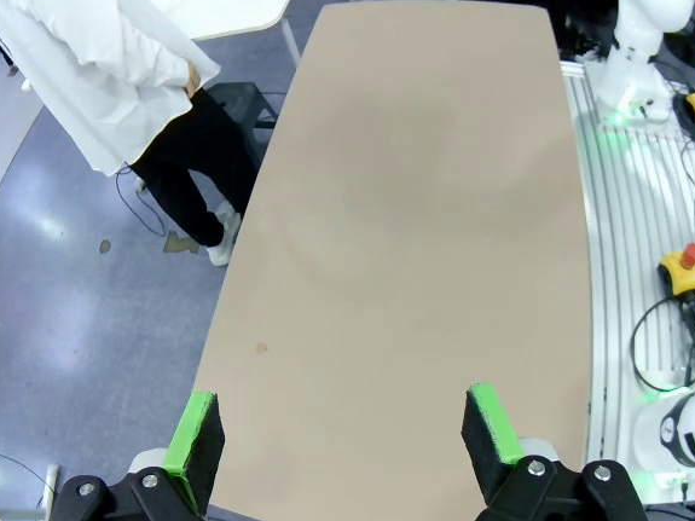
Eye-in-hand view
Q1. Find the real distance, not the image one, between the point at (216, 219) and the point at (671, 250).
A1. 1.519 meters

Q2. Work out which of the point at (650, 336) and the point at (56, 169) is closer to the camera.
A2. The point at (650, 336)

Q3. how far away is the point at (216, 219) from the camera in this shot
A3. 1.673 meters

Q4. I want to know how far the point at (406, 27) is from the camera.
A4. 0.960 meters

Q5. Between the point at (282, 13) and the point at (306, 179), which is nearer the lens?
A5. The point at (306, 179)

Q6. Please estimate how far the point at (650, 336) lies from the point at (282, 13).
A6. 1.221 meters

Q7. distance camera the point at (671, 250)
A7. 0.742 meters

